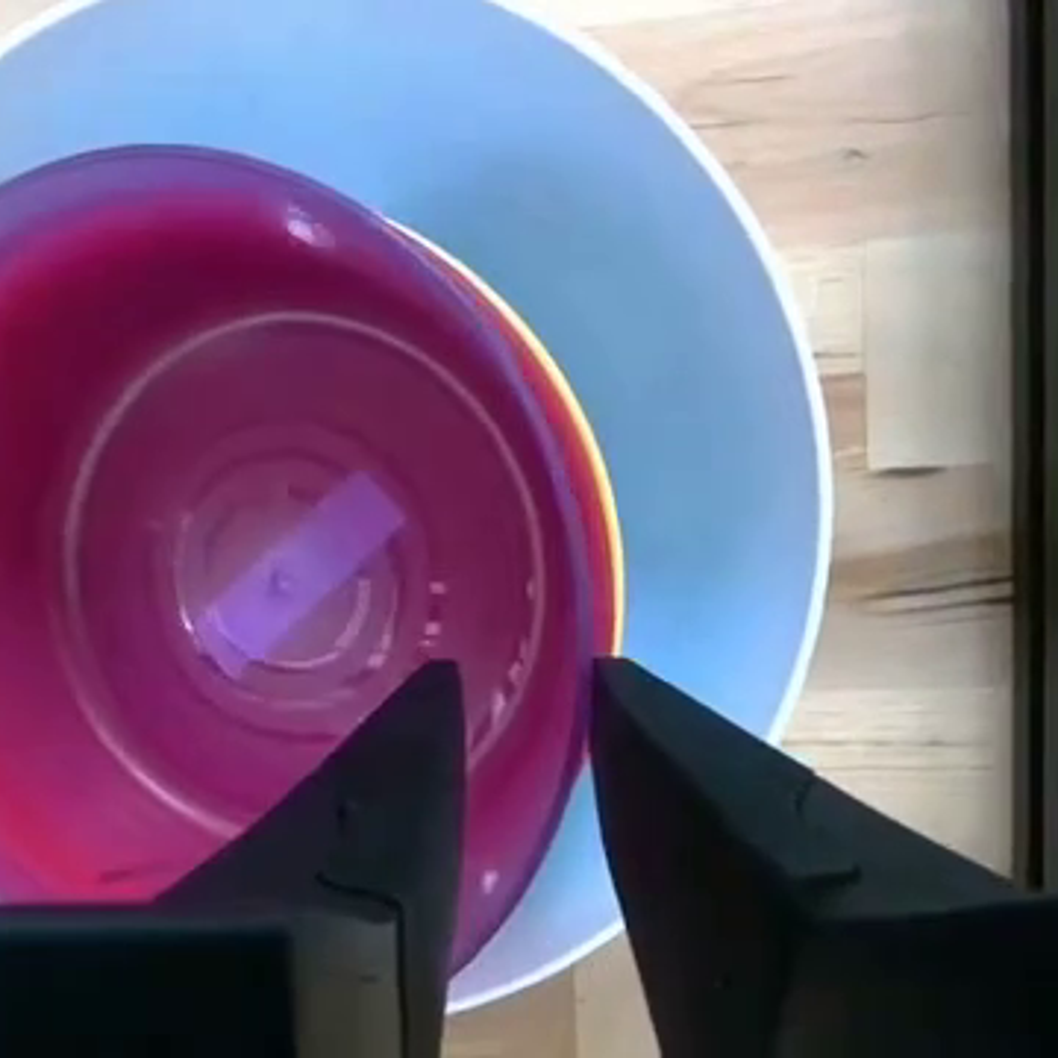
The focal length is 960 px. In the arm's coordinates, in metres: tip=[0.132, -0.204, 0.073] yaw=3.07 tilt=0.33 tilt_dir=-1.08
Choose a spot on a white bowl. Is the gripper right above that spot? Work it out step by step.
White bowl: pixel (439, 104)
Where the gripper would land: (575, 594)
Offset right in the image ≈ -0.018 m
Offset up in the image ≈ 0.079 m
Image right, in the arm's axes = (cos(yaw), sin(yaw)) = (cos(3.07), sin(3.07)) = (-0.997, 0.072)
Image up, in the arm's axes = (-sin(yaw), cos(yaw)) = (-0.072, -0.997)
Move = offset right × image right + offset up × image up = -0.018 × (-0.997, 0.072) + 0.079 × (-0.072, -0.997) = (0.012, -0.080) m
New position = tip + move = (0.132, -0.204) + (0.012, -0.080) = (0.144, -0.284) m
Distance to move = √(0.012² + (-0.080)²) = 0.081 m
Lined up (within 0.02 m)? 0.081 ≥ 0.02, so no
